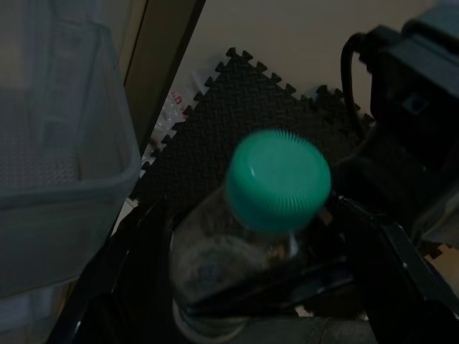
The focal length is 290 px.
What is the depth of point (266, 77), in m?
0.827
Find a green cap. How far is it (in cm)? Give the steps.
Pixel: (279, 180)
Endpoints: (229, 164), (324, 203)
Size in pixels = √((324 - 229)² + (203 - 164)²) = 103 px
Actual size ≈ 3.1 cm
Depth = focal length × actual size / size in pixels = 290 × 3.1 / 103 = 8.7 cm
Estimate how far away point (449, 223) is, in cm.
14.9
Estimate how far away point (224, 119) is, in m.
0.832
